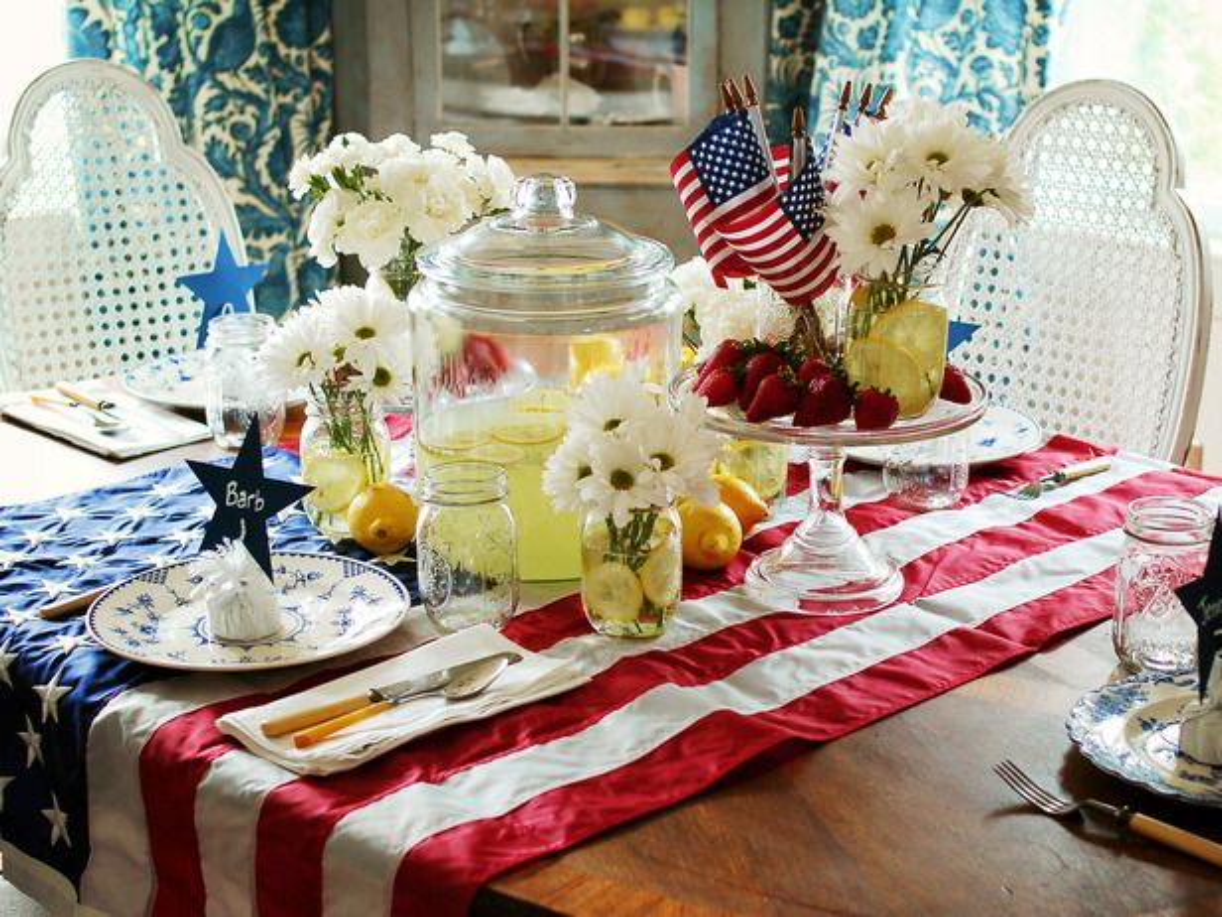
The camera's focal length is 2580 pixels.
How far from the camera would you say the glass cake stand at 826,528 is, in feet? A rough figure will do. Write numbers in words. Seven feet
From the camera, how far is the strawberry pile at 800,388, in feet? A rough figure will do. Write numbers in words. Six feet
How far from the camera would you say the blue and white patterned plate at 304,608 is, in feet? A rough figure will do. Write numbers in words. Six feet
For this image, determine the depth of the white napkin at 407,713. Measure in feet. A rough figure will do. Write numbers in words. Six feet
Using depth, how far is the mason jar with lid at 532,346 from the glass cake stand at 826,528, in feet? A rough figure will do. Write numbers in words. One foot
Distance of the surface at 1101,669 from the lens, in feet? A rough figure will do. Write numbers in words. Six feet
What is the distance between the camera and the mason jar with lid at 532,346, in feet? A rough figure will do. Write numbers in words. Seven feet
